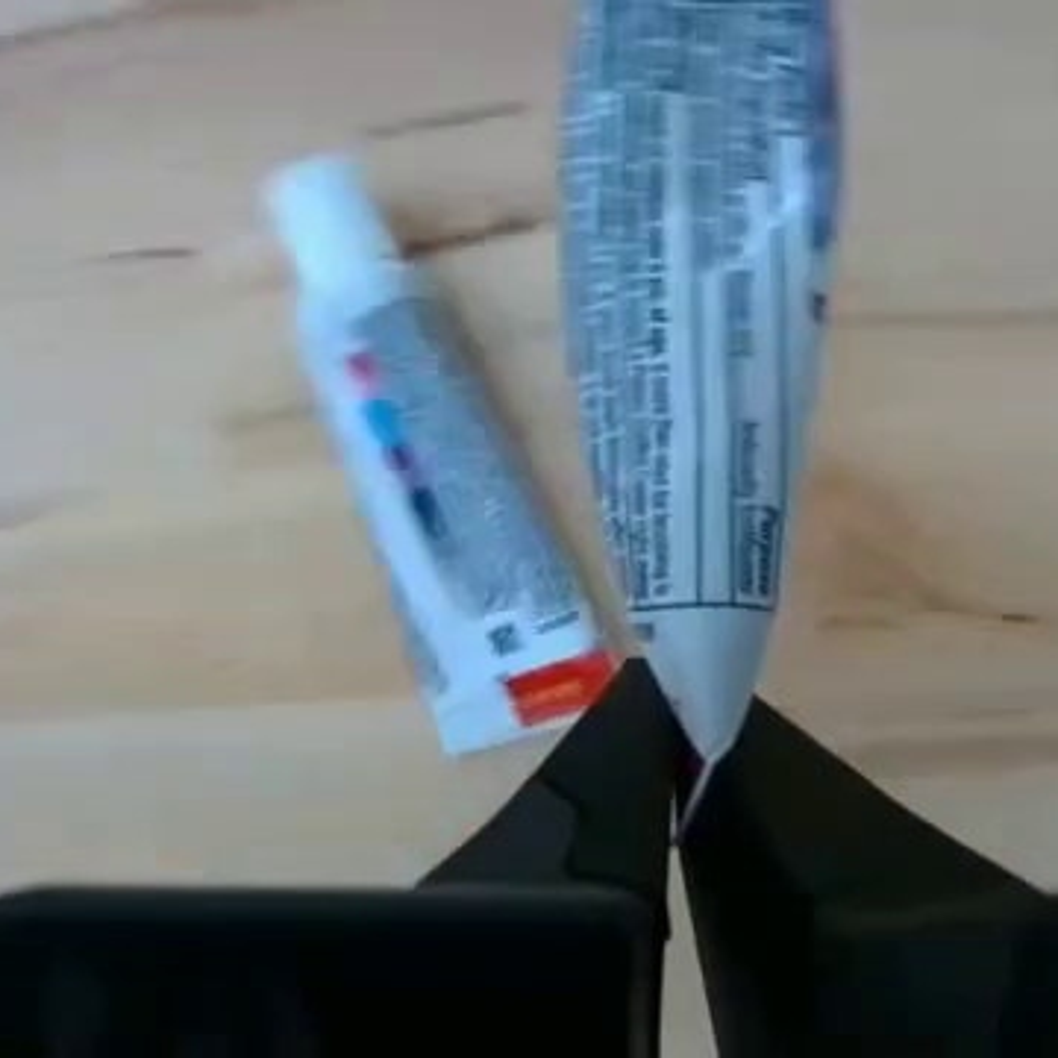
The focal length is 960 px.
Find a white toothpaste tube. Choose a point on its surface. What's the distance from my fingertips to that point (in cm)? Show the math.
Where the fingertips would meet: pixel (673, 697), depth ≈ 10.9 cm
White toothpaste tube: pixel (509, 650), depth ≈ 15.7 cm
Ahead = object depth − fingertip depth = 15.7 − 10.9 = 4.8 cm
Right of the fingertips ≈ -2.2 cm
Down from the fingertips ≈ 0.1 cm
Distance = √(ahead² + right² + down²) = √(4.8² + (-2.2)² + 0.1²) = 5.3 cm
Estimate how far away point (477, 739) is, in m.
0.162
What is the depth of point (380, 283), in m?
0.152
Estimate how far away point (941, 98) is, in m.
0.146
